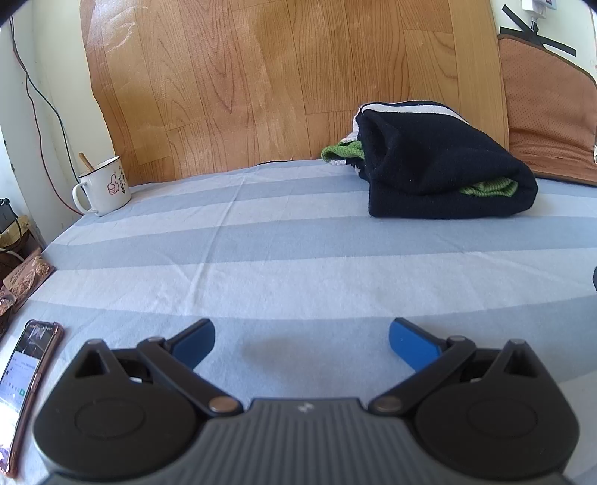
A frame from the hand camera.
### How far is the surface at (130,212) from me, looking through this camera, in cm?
Depth: 37.8 cm.

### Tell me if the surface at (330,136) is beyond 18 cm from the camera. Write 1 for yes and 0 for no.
1

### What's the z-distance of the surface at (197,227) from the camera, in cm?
Close to 29.5 cm.

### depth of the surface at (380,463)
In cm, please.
About 4.2 cm from the camera.

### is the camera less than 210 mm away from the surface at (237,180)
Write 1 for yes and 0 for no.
0

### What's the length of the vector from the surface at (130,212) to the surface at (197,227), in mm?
182 mm or so.

